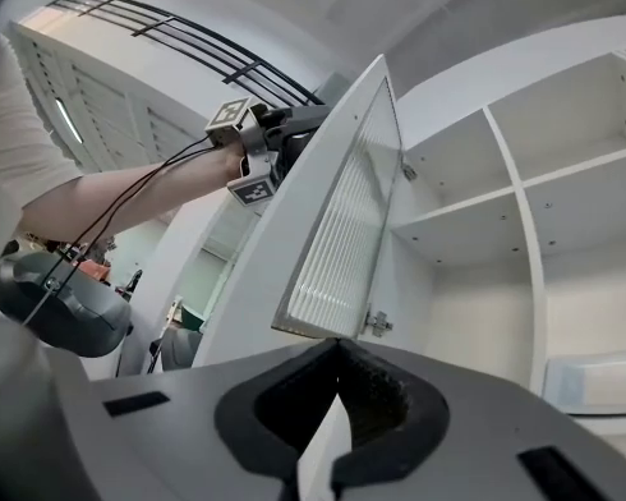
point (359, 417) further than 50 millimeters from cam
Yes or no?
yes
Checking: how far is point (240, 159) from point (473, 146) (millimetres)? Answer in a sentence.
That's roughly 612 millimeters.
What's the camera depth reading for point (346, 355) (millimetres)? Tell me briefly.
Roughly 96 millimeters.
